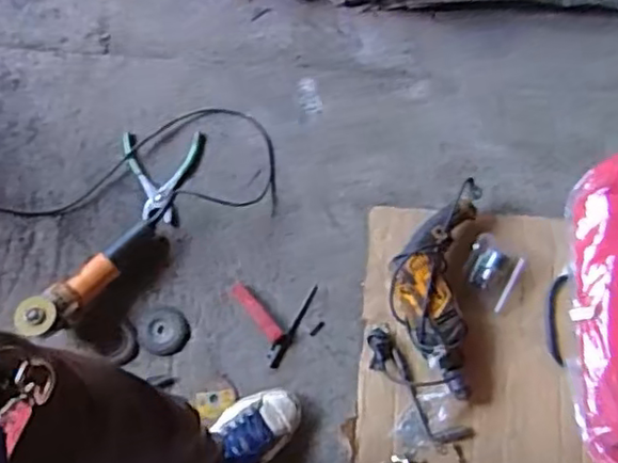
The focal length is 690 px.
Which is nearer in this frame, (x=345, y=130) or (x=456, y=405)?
(x=456, y=405)

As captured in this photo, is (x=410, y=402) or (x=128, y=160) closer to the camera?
(x=410, y=402)

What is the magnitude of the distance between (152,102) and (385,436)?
0.759 m

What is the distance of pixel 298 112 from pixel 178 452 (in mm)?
771

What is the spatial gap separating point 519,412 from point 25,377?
3.044ft

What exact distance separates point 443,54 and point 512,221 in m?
0.367

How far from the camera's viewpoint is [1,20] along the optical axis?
1.416 meters

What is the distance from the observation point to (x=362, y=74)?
1.367m

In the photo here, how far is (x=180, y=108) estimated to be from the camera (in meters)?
1.342

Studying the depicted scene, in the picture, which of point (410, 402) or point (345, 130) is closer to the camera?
point (410, 402)

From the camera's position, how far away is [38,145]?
1.353m

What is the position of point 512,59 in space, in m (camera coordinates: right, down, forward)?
(0.409, -0.346, 1.362)

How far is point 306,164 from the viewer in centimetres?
133.3

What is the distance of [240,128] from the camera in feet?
4.356

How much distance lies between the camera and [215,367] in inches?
48.02

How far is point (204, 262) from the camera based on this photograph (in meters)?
1.267

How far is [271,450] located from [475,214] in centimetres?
55.5

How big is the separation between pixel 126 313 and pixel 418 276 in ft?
1.712

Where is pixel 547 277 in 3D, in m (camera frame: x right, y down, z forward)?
(0.437, 0.085, 1.244)

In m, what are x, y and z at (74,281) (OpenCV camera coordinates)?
(-0.404, 0.086, 1.210)

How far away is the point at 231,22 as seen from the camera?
140.4 centimetres
